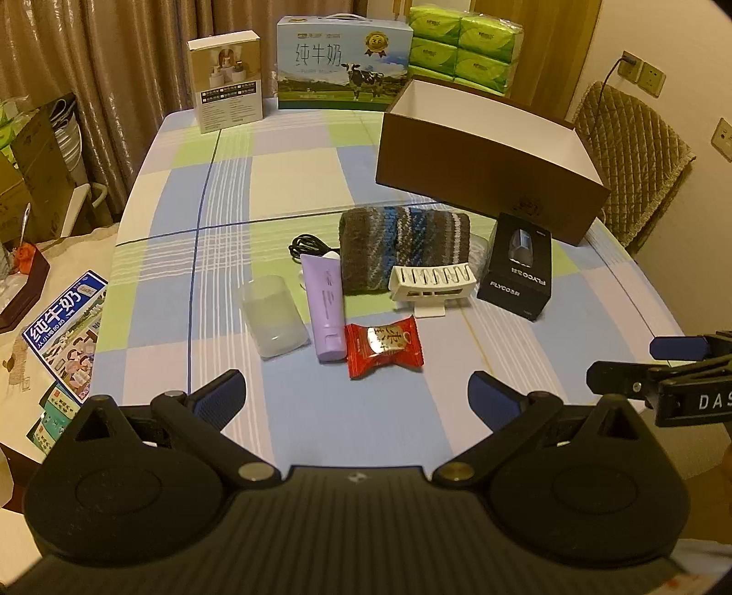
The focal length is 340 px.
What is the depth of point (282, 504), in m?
0.051
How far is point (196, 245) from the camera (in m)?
0.402
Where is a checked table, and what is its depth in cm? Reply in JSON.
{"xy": [282, 191], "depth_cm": 47.5}
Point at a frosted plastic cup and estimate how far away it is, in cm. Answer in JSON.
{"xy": [273, 315], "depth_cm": 33.7}
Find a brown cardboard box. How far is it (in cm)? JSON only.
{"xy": [485, 168], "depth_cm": 42.3}
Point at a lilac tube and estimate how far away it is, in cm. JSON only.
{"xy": [326, 305], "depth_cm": 31.8}
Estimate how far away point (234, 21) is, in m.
1.031
